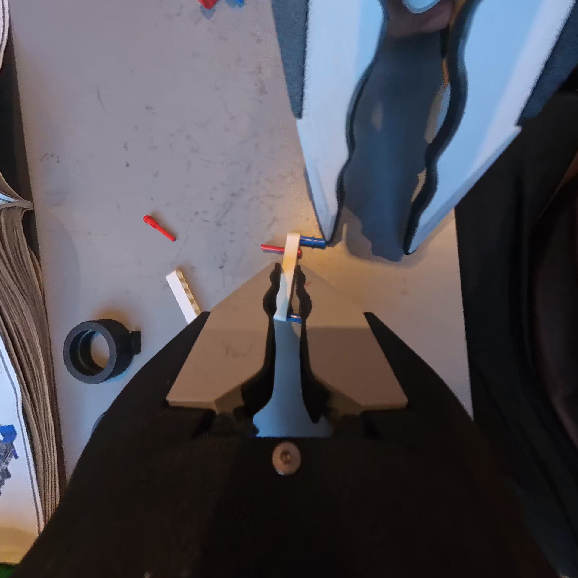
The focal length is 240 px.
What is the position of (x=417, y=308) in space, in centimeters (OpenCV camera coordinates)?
(7.6, 1.1, 14.4)

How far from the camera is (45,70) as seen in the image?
0.186m

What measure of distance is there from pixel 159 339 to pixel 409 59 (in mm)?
239

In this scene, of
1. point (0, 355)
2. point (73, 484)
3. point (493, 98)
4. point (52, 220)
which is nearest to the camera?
point (73, 484)

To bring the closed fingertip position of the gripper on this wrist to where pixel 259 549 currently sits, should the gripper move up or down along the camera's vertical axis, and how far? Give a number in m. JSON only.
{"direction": "down", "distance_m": 0.057}

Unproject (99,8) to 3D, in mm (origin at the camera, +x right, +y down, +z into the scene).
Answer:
(-140, -207, 179)

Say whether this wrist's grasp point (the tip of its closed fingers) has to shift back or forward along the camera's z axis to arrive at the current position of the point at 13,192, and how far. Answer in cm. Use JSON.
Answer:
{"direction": "forward", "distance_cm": 2.3}

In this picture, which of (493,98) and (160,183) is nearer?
(493,98)

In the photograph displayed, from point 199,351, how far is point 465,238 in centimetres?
24.4

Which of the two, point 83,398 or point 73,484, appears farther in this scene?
point 83,398

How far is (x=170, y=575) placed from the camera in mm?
37

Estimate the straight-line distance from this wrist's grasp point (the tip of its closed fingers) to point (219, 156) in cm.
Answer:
8.9

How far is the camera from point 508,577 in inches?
1.44

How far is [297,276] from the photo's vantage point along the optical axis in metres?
0.124

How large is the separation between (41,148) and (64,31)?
89mm

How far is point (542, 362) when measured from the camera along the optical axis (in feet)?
0.635

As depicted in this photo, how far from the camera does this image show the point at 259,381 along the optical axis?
70 mm

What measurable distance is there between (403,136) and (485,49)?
0.074 meters

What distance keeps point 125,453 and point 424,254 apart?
15.7cm

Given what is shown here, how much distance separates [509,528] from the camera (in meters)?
0.044

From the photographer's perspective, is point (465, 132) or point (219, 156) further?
point (219, 156)

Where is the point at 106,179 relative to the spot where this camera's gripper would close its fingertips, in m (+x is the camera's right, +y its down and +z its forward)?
(-0.133, -0.065, 0.025)

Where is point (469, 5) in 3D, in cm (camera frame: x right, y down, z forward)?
(5.4, -8.5, 7.3)

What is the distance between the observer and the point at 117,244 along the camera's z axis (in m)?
0.176

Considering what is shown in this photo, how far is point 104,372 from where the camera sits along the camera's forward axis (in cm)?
16.0

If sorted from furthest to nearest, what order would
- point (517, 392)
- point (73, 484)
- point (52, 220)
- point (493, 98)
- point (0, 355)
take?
point (517, 392) > point (52, 220) > point (0, 355) > point (493, 98) > point (73, 484)

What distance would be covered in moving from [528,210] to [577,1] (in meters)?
0.189
